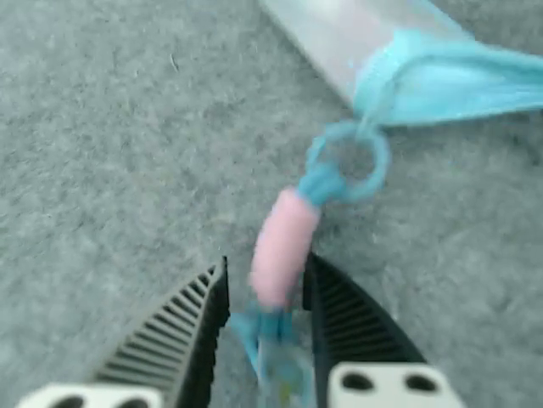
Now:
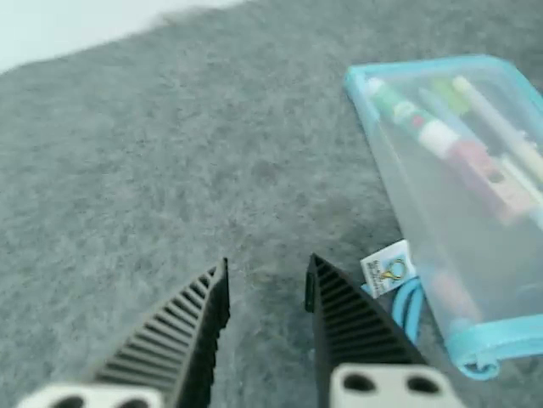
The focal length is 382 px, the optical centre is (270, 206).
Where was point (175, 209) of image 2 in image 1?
[120, 159]
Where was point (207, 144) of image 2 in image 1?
[154, 86]
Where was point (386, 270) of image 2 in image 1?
moved
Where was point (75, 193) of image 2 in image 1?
[5, 146]
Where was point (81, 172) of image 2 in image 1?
[10, 122]
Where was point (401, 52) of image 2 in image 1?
out of view
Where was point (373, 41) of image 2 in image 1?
out of view
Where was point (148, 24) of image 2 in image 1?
out of view
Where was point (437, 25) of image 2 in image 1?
out of view
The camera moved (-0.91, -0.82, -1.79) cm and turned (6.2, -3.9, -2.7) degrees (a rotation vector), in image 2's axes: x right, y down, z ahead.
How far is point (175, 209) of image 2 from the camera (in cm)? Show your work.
In image 1: (120, 159)
Lens distortion: small
Corrected for the turn = (120, 159) rotated by (-6.2, 3.9, 2.7) degrees = (152, 195)
Disparity in x = 152 - 175 = -23 px
Pixels from centre = 152 - 270 = -118 px
Depth = (focal length * move right - pixels from centre * move ahead) / disparity = (382 * (-0.91) - (-118) * (-1.79)) / (-23) = (-347.62 - 211.22) / (-23) = -558.84 / (-23) = 24.3 cm
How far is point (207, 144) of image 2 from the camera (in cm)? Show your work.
In image 1: (154, 86)
Lens distortion: small
Corrected for the turn = (154, 86) rotated by (-6.2, 3.9, 2.7) degrees = (189, 127)
Disparity in x = 189 - 207 = -18 px
Pixels from centre = 189 - 270 = -81 px
Depth = (focal length * move right - pixels from centre * move ahead) / disparity = (382 * (-0.91) - (-81) * (-1.79)) / (-18) = (-347.62 - 144.99) / (-18) = -492.61 / (-18) = 27.4 cm
